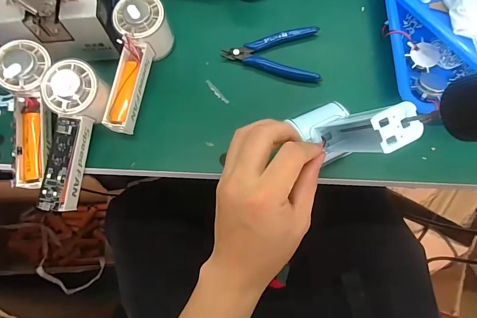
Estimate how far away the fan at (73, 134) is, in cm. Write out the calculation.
Edges: (75, 59), (71, 211)
Real size ~ 15.8 cm
Apparent size = sqrt((75 - 71)**2 + (211 - 59)**2) = 152 px
Focal length ~ 320 px
Distance from the camera = focal length * real size / apparent size = 320 * 15.8 / 152 = 33.3 cm
